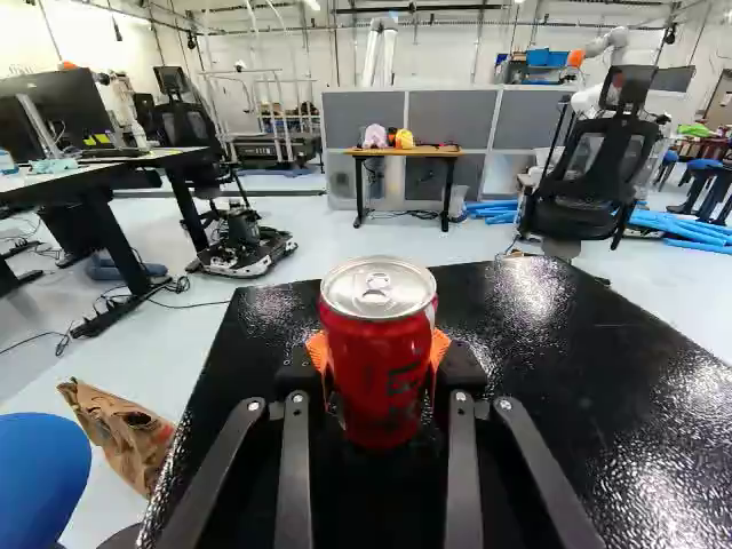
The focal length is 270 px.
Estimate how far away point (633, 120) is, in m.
1.171
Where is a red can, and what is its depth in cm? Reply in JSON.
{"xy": [378, 305], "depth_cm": 12.1}
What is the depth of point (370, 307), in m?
0.121
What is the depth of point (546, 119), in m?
2.545
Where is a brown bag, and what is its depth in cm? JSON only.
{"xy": [133, 437], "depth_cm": 70.8}
